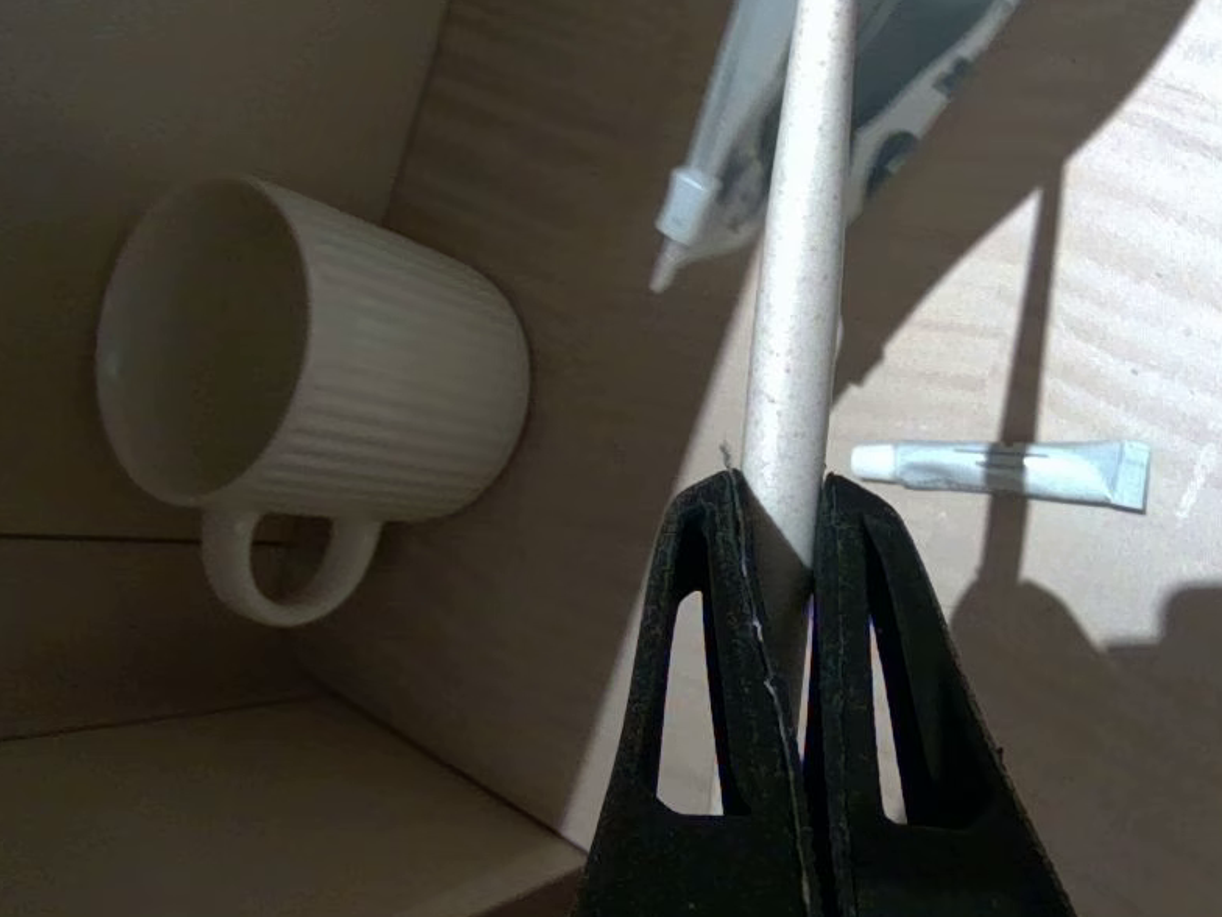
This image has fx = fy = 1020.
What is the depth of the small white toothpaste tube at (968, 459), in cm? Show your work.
Real size ~ 7.4 cm
Opposite edges: (854, 447), (1149, 479)
Size in pixels = sqrt((1149 - 854)**2 + (479 - 447)**2) = 297 px
Depth = focal length * real size / size in pixels = 1020 * 7.4 / 297 = 25.4 cm
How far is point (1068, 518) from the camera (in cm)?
25.7
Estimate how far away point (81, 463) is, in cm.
30.8
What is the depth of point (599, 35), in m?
0.327
